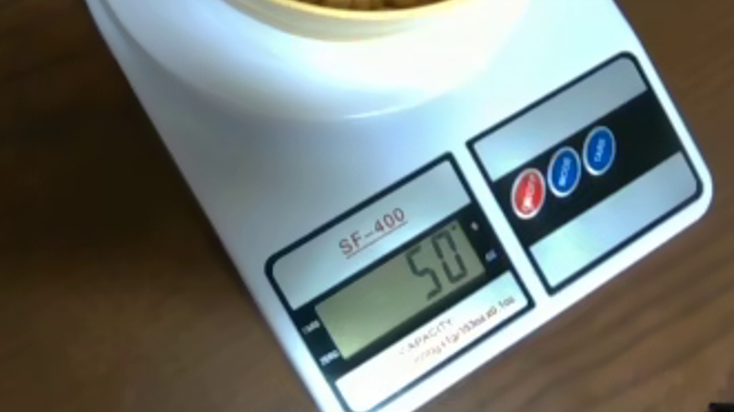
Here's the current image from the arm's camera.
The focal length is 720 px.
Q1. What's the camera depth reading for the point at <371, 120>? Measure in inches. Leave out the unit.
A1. 8.7

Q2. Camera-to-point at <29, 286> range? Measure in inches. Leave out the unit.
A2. 8.6

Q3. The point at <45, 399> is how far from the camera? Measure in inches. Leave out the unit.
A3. 8.4

